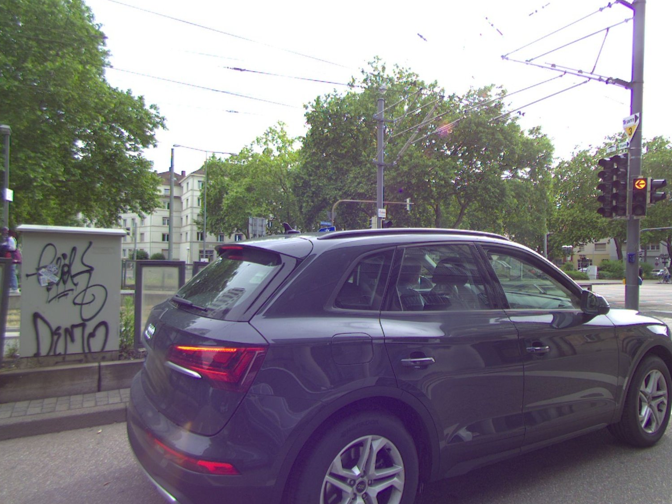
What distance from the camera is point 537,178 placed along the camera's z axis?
4214cm

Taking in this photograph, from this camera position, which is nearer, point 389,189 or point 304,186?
point 389,189

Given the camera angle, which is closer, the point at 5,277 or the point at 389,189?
the point at 5,277

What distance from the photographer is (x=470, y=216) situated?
261 ft

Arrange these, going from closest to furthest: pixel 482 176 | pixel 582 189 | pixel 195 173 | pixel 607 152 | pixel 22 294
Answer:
pixel 22 294 < pixel 607 152 < pixel 482 176 < pixel 582 189 < pixel 195 173

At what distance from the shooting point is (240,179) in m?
54.9

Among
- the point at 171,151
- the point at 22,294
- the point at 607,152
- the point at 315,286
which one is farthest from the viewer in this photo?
the point at 171,151

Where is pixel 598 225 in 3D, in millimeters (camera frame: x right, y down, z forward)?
(46378, -4452, 77202)

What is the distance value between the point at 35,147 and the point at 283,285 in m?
32.6

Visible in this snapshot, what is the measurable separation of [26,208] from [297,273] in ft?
172

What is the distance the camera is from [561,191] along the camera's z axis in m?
76.7

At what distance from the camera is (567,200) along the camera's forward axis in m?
74.7

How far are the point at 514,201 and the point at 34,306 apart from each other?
42.7 metres

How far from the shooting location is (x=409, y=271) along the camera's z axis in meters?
3.65

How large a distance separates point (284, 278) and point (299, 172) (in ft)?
141

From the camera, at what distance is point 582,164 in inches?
2747

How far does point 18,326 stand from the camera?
3892 mm

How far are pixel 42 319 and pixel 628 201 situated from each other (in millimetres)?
10846

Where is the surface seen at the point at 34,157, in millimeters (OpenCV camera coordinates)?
(-16991, -5121, 25008)

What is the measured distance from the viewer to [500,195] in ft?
121

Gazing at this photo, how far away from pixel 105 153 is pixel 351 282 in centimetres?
3284

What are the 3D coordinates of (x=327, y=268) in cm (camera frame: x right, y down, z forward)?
(-4, 8, 226)

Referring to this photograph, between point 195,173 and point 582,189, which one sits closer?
point 582,189
